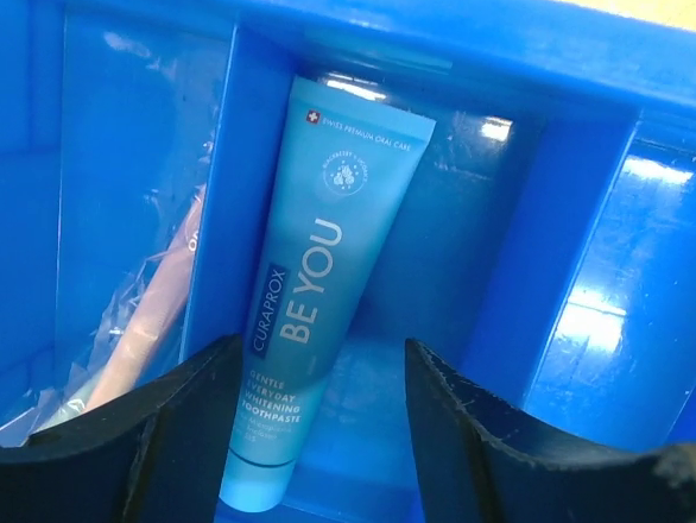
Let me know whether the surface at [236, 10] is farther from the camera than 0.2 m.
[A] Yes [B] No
B
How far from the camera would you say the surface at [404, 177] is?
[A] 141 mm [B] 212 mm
A
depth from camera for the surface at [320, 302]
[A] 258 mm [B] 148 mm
B
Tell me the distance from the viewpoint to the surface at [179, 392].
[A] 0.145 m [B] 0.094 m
B
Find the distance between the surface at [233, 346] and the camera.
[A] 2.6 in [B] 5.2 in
B
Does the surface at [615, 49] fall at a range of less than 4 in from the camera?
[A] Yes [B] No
A
